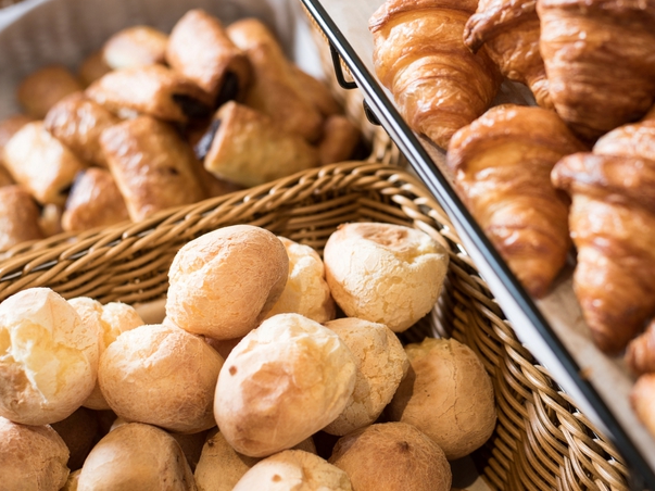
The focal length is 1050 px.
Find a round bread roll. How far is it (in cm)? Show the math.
Position in the image: (282, 385)
Edges: (226, 439), (335, 335)
Apparent size = sqrt((335 - 226)^2 + (439 - 335)^2) = 151 px
Physical size ≈ 6.4 cm
Distance = focal length * physical size / apparent size = 1050 * 6.4 / 151 = 44.5 cm
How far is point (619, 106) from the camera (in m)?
0.412
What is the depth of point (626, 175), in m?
0.380
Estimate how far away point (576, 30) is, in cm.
40.3
